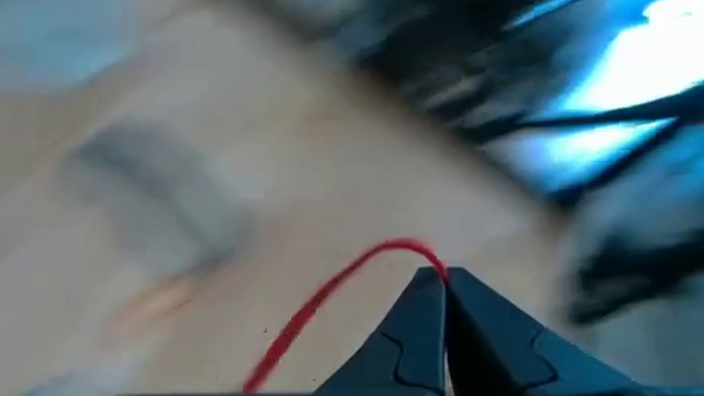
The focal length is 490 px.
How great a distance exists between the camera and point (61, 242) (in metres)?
0.367

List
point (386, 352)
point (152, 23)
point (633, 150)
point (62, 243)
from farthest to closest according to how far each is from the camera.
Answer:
point (633, 150) → point (152, 23) → point (62, 243) → point (386, 352)

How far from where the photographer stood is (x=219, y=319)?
1.277 feet

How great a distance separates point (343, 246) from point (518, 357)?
43.6 centimetres

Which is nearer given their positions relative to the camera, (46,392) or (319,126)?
(46,392)

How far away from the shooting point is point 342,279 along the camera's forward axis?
47.1 centimetres

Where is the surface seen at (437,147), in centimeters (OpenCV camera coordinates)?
(12.4, -7.2, 70.1)

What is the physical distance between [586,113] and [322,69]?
389 millimetres

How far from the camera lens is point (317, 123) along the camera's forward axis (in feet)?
1.951

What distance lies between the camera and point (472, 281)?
0.311 feet

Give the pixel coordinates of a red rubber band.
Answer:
(301, 319)

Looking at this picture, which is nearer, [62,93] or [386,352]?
[386,352]

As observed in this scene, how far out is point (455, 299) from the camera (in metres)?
0.087

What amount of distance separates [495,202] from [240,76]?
382 millimetres

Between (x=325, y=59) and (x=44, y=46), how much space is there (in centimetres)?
33.9

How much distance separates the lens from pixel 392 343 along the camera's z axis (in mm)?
70

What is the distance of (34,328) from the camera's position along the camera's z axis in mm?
327

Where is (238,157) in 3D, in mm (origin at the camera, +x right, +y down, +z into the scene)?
(-111, -41, 499)
